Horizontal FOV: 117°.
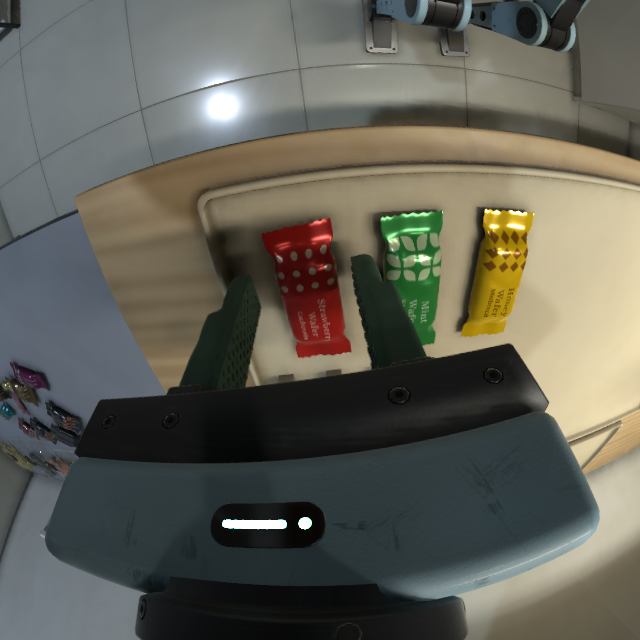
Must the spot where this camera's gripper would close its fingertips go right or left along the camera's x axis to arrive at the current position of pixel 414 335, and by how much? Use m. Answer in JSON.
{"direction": "right", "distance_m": 0.036}

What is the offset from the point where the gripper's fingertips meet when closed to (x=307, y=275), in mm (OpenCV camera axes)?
(2, -4, 2)

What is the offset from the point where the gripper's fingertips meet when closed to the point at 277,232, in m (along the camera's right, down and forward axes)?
(-0.013, -0.024, -0.005)

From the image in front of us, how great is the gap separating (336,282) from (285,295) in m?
0.027

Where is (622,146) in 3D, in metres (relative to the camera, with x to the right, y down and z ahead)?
(1.264, -0.725, 0.721)

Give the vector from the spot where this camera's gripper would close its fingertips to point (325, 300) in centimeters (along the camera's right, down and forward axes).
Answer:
(1.1, 0.8, 1.0)

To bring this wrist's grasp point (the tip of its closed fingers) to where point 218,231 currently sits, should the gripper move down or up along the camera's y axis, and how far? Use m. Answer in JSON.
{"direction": "up", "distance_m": 0.027}

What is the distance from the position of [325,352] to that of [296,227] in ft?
0.267

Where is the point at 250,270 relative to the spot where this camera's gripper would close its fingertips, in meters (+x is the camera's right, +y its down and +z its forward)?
(-0.030, -0.009, 0.015)

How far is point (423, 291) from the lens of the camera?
0.521ft

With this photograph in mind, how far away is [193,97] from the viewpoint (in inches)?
28.15

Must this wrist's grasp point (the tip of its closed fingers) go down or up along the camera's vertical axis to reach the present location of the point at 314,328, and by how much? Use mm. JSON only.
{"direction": "down", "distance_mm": 23}

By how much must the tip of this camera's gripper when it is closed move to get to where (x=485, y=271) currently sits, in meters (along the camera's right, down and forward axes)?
(0.100, -0.009, 0.005)

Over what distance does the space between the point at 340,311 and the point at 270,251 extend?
1.96 inches

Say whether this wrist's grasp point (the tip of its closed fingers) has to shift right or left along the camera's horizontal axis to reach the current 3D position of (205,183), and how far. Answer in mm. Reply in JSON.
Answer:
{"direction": "left", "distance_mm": 50}

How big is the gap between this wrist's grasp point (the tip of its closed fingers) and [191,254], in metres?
0.068

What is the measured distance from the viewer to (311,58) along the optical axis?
0.670 metres

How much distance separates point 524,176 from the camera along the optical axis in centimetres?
13.3

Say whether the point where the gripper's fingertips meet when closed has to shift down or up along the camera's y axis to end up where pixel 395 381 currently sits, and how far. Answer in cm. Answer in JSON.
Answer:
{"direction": "down", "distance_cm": 3.1}

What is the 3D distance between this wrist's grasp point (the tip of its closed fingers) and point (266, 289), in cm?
3.1
